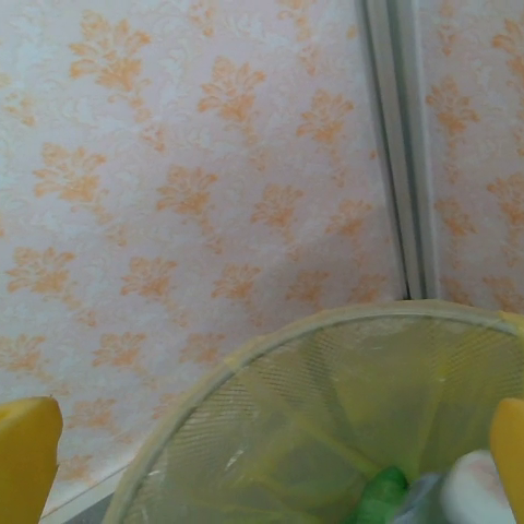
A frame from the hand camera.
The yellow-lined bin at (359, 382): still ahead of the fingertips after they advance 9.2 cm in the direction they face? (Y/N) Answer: Y
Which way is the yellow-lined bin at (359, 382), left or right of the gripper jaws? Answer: Right
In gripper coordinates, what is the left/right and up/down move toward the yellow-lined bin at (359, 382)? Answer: 5.2 cm right, then 11.4 cm down
